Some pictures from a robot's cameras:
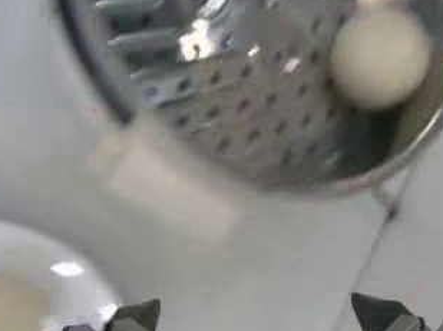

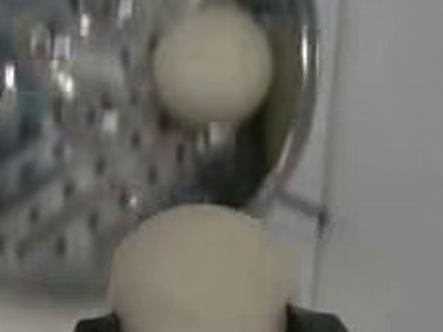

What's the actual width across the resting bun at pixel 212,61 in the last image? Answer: 7.2 cm
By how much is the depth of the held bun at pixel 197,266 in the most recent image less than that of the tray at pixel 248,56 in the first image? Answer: 10.9 cm
